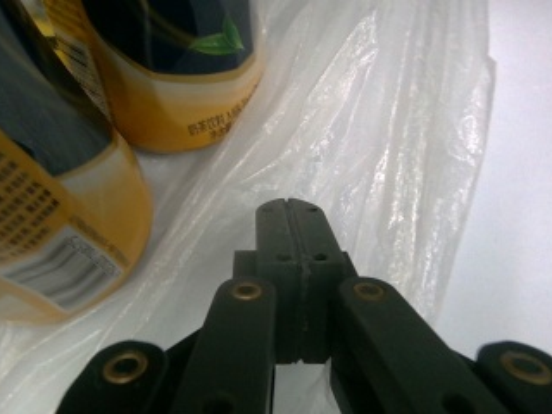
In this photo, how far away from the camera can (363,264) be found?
0.430 feet

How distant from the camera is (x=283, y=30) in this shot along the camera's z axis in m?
0.17

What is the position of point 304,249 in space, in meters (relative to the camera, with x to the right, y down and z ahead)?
(0.006, 0.010, 0.086)

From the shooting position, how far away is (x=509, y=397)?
5.4 centimetres

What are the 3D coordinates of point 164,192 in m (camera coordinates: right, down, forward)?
(-0.043, -0.006, 0.142)

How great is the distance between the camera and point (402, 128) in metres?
0.16

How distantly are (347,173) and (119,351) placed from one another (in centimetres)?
11.0

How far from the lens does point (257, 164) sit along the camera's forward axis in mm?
146

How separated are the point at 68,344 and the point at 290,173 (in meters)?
0.10

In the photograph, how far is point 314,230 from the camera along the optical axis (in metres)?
0.09

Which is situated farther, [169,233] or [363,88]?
[363,88]

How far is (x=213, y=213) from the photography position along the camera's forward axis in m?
0.14

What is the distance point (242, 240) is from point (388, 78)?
3.85 inches

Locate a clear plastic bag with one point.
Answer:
(368,130)

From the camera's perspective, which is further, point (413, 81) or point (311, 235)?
point (413, 81)

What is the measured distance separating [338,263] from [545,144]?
124mm

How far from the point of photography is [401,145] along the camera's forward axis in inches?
6.13
